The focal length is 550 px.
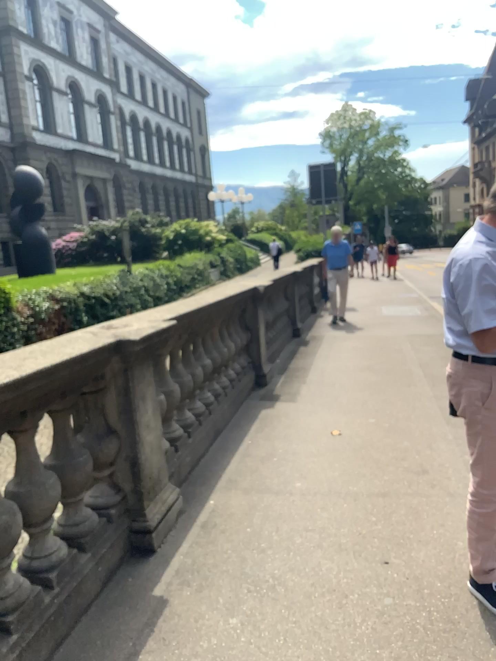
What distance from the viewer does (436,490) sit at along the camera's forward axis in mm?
3154

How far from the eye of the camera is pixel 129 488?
2660 mm

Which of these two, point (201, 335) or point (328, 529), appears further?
point (201, 335)

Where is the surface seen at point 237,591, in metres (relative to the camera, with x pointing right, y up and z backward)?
(-0.04, -1.11, -2.30)

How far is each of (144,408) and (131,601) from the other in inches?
32.7

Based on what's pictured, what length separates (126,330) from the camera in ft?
8.20

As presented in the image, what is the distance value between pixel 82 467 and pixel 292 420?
2436 mm

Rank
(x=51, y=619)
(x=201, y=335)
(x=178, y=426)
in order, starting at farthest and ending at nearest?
(x=201, y=335) → (x=178, y=426) → (x=51, y=619)

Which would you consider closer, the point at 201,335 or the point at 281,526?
the point at 281,526

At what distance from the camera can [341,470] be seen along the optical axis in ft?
11.5

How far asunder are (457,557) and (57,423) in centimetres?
185

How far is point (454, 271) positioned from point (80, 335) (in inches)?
57.4

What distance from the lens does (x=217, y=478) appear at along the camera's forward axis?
3.40m

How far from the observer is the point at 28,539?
2072 mm

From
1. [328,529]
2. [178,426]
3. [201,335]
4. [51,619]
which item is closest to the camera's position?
[51,619]

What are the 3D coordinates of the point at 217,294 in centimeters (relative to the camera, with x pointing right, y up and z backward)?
(-22, 21, -410)

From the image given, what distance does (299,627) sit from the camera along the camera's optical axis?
207cm

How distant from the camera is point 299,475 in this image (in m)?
3.45

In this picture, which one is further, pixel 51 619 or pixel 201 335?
pixel 201 335

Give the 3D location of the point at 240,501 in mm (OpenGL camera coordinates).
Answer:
(-37, -996, -3109)

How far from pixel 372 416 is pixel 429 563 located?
83.8 inches

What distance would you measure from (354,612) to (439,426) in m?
2.38

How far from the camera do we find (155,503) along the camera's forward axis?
110 inches
